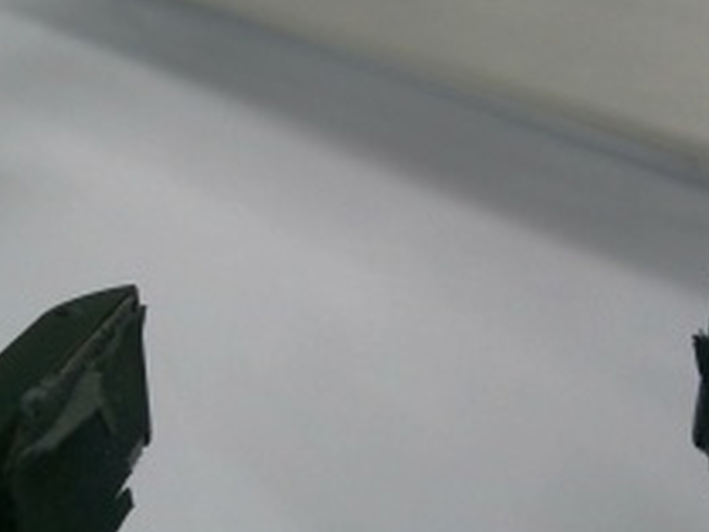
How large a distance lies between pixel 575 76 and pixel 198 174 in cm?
14.7

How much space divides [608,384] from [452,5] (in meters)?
0.182

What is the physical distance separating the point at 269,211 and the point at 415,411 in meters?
0.100

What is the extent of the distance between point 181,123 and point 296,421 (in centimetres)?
15.7

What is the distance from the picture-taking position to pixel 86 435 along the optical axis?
77 mm

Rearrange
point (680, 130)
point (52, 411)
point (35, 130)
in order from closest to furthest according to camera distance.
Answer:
point (52, 411) → point (680, 130) → point (35, 130)

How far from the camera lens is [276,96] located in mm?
315

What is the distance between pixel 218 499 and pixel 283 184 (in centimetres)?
12.4

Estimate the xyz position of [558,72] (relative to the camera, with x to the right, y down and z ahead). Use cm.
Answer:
(7.5, -7.1, 27.2)

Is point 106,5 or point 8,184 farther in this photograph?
point 106,5

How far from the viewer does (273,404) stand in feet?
0.715

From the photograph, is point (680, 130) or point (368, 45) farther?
point (368, 45)

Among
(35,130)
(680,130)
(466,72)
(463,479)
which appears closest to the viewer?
(463,479)

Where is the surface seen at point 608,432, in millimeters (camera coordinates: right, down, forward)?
(68, 45, 195)

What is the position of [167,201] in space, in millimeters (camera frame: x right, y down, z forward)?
(-71, -25, 284)

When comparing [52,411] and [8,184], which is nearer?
[52,411]

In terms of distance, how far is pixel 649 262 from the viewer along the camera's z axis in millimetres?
229

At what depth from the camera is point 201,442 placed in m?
0.213

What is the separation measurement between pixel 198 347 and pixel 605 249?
134 millimetres

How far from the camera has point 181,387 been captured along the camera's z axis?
0.227 m

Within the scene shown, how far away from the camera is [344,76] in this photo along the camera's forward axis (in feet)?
1.038

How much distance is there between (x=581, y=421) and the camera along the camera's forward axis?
199mm

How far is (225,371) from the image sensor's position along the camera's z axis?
229 mm
